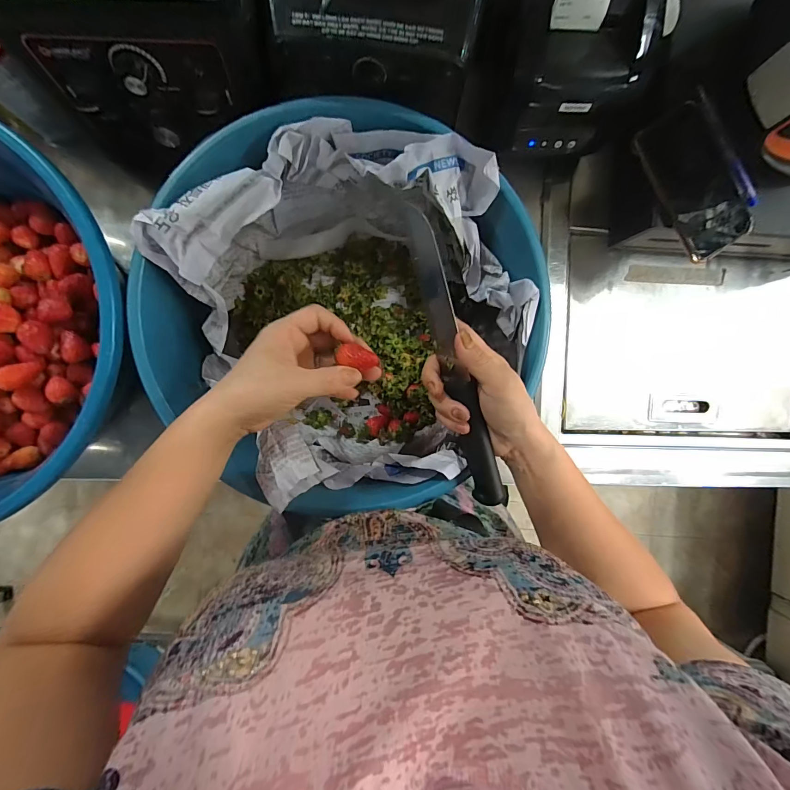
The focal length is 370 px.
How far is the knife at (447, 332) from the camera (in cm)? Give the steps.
Edge pixels: (409, 203), (493, 506)
Physical size across the line of sight ≈ 27.2 cm
Size in pixels = √((493 - 409)² + (506 - 203)²) = 314 px
Depth = focal length × physical size / size in pixels = 370 × 27.2 / 314 = 32.1 cm
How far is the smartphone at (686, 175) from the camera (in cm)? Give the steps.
Edge pixels: (665, 113), (732, 244)
Physical size across the line of sight ≈ 16.4 cm
Size in pixels = √((732 - 665)² + (244 - 113)²) = 147 px
Depth = focal length × physical size / size in pixels = 370 × 16.4 / 147 = 41.3 cm
